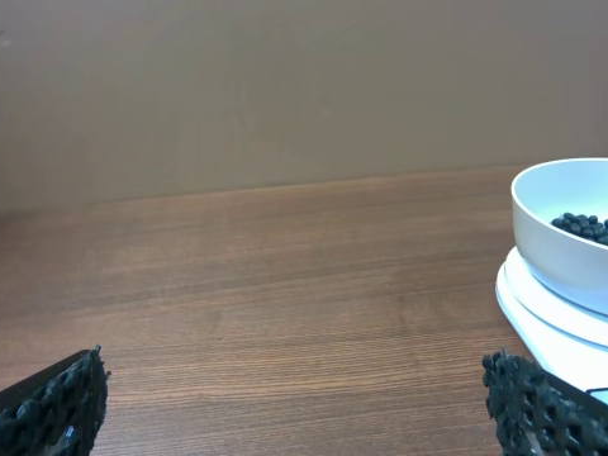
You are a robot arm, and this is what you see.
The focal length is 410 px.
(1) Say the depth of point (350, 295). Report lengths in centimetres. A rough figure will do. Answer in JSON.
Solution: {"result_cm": 38}
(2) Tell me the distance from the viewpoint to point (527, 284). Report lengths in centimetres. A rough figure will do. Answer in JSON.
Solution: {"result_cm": 31}
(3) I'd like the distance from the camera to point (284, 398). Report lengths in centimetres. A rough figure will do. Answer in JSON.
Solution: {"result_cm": 29}
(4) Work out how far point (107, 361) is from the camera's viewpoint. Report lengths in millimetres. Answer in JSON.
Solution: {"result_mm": 331}
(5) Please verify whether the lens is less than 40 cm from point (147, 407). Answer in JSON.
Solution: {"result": true}
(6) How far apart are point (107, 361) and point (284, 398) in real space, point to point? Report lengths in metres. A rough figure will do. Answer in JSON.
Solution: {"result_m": 0.15}
